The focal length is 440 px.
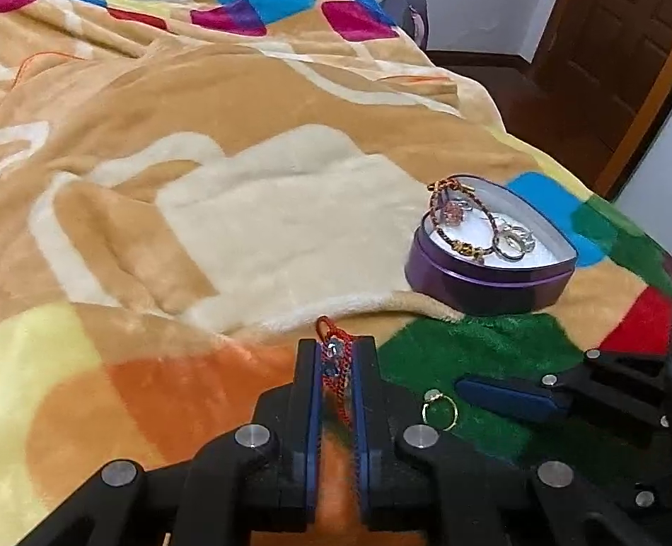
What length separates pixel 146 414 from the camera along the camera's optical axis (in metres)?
0.145

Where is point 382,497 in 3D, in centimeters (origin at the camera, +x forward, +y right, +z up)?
(6.9, 0.8, -4.0)

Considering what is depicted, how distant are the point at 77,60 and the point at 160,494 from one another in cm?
51.5

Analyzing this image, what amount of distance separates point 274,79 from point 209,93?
0.060m

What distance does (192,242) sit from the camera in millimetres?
237

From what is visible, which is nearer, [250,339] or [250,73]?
[250,339]

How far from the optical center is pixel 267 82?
12.77 inches

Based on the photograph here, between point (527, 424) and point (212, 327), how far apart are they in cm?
16.2

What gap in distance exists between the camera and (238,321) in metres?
0.210

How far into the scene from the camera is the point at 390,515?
68 millimetres

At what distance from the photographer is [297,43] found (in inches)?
23.90

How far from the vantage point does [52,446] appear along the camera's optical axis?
119mm

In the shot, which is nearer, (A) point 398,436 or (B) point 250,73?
(A) point 398,436

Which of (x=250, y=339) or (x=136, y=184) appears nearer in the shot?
(x=250, y=339)

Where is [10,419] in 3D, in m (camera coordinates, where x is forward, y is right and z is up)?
(0.124, -0.123, -0.058)

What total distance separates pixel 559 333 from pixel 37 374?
0.261 metres

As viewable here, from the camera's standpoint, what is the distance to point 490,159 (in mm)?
337

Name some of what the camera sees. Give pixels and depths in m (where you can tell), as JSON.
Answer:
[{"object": "patchwork fleece blanket", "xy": [141, 182], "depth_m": 0.259}, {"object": "red cord bracelet", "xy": [334, 369]}]
